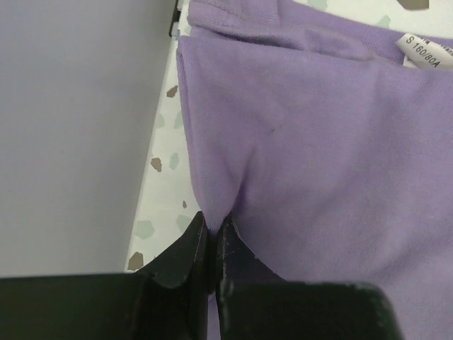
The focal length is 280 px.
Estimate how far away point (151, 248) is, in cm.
20.2
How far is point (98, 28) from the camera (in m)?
0.17
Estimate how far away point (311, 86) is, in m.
0.14
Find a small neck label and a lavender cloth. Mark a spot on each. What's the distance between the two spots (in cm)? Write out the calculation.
Small neck label: at (423, 53), depth ≈ 12.5 cm
Lavender cloth: at (320, 139), depth ≈ 13.9 cm
Gap in the image plane ≈ 5.8 cm
Depth gap = 13.9 - 12.5 = 1.4 cm
Distance = sqrt(gap in the image plane^2 + depth gap^2) = sqrt(5.8^2 + 1.4^2) = 6.0 cm
